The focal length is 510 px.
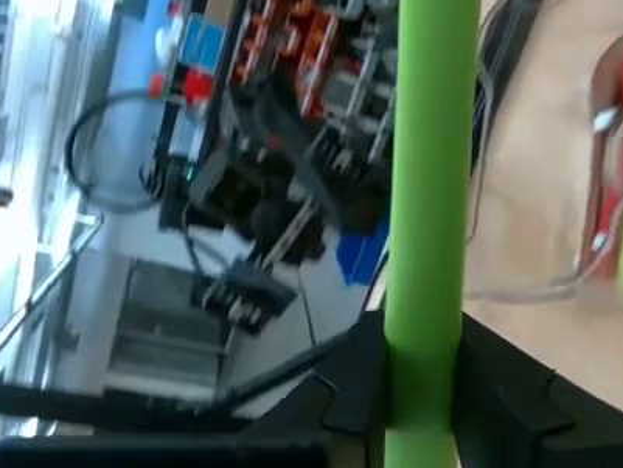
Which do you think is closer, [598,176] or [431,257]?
[431,257]

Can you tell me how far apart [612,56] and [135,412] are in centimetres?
66.1

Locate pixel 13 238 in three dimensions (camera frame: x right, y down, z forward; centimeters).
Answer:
(-237.0, 4.2, 427.5)

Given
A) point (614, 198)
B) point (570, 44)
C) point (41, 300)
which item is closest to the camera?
point (614, 198)

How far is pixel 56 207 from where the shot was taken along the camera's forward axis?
13.947ft

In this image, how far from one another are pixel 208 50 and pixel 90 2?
1949 mm

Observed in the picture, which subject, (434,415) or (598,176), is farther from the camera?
(598,176)

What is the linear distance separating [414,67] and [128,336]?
4.982 m

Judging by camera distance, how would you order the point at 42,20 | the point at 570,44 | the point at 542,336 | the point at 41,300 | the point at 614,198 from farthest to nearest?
the point at 41,300 > the point at 42,20 > the point at 570,44 > the point at 542,336 > the point at 614,198

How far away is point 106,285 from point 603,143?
476.6 centimetres

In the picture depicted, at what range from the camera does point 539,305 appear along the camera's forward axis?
1.405ft

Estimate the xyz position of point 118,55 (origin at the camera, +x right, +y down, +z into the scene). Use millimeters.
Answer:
(-1342, -1255, 3723)

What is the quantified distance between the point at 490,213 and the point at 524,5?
245 millimetres

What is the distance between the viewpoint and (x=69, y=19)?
11.986ft

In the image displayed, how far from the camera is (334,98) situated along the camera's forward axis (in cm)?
233.0

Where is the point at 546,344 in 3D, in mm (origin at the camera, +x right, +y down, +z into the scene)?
(199, 94, 407)

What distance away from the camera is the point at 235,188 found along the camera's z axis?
0.439 metres

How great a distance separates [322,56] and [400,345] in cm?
230.6

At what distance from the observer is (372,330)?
0.093 meters

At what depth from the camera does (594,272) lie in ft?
1.220

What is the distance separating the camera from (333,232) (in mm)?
454

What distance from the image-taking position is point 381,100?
7.660 feet

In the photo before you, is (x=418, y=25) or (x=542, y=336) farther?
(x=542, y=336)
